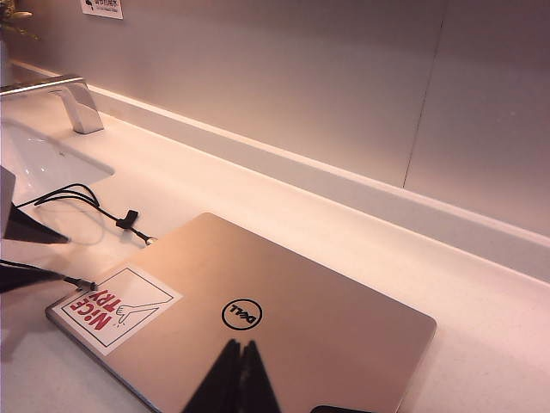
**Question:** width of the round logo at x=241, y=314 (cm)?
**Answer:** 3.9 cm

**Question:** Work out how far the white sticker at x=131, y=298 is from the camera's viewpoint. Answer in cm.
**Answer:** 40.2 cm

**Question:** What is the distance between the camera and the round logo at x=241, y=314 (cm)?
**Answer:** 39.0 cm

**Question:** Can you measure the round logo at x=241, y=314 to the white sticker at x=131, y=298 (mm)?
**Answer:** 116 mm

